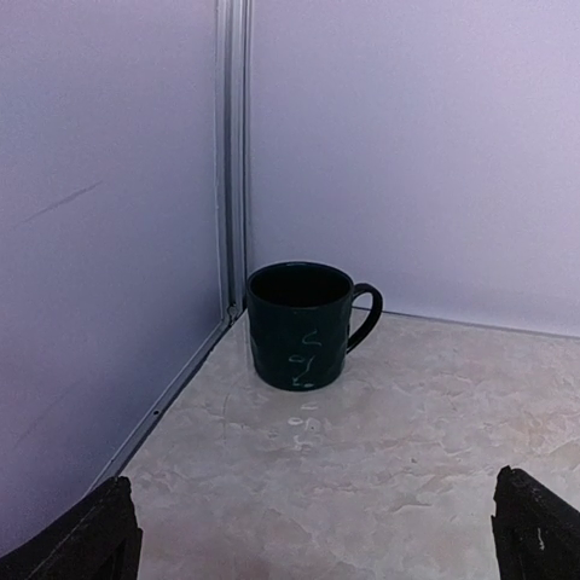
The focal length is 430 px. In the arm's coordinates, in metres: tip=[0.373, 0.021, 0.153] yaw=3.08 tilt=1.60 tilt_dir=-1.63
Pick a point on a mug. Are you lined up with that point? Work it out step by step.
Mug: at (303, 357)
Where the gripper would land if lowered straight down: below the image
Gap right in the image ≈ -0.003 m
Gap up in the image ≈ 0.220 m
Image right, in the arm's axes = (cos(yaw), sin(yaw)) = (cos(3.08), sin(3.08)) = (-0.998, 0.062)
Image up, in the arm's axes = (-sin(yaw), cos(yaw)) = (-0.062, -0.998)
Move = gap right × image right + gap up × image up = -0.003 × (-0.998, 0.062) + 0.220 × (-0.062, -0.998) = (-0.011, -0.220) m
New position = tip + move = (0.373, 0.021) + (-0.011, -0.220) = (0.362, -0.199) m
Length of the move = √((-0.011)² + (-0.220)²) = 0.220 m
Lined up (within 0.02 m)? 0.220 ≥ 0.02, so no
